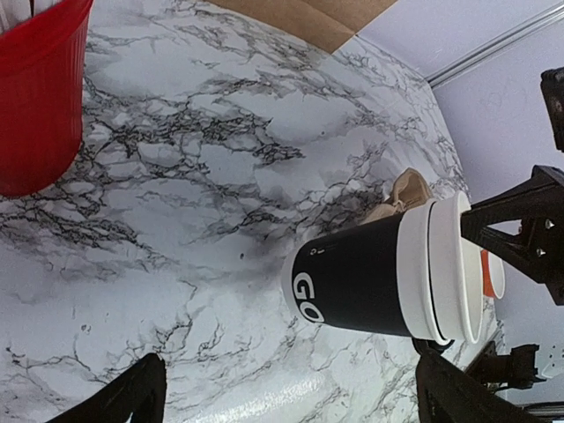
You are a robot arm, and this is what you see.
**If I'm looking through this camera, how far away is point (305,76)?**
about 388 millimeters

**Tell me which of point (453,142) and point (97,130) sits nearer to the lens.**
point (97,130)

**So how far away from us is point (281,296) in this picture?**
about 270 millimeters

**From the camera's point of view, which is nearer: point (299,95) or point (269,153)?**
point (269,153)

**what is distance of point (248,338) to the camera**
about 239 millimeters

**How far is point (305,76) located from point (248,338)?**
about 342 millimeters

